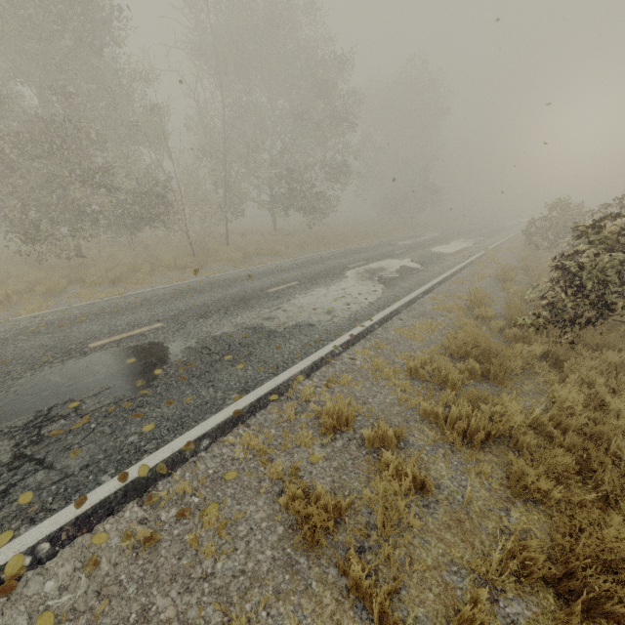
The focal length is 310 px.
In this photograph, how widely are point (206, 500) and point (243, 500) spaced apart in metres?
0.38

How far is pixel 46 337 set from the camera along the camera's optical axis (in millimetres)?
6559

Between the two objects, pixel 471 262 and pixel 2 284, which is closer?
pixel 2 284

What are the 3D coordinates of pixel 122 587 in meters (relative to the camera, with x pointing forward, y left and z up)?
(2.59, 1.58, -2.28)

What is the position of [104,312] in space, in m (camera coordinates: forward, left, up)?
(8.06, 5.38, -0.01)

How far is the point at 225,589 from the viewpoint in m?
2.59

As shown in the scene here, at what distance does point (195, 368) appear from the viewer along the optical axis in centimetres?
548

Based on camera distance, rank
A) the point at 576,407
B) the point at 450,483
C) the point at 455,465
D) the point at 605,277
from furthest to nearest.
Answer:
the point at 605,277
the point at 576,407
the point at 455,465
the point at 450,483

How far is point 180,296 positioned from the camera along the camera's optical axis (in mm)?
9445

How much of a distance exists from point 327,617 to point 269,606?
1.53 feet

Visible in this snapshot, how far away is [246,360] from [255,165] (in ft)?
61.4

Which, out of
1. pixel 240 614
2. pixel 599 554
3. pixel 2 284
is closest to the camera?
pixel 240 614

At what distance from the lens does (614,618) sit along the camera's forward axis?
8.46ft

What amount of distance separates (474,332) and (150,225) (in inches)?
654

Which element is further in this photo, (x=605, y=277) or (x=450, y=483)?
(x=605, y=277)

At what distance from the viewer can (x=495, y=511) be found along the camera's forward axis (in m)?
3.29

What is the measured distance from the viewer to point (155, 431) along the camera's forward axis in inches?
160

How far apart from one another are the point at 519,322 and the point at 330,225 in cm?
2933

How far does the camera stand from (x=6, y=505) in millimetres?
3062

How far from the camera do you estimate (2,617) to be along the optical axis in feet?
7.79

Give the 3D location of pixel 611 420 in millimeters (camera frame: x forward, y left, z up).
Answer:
(4406, -4220, -1522)

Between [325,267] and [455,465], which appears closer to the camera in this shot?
[455,465]
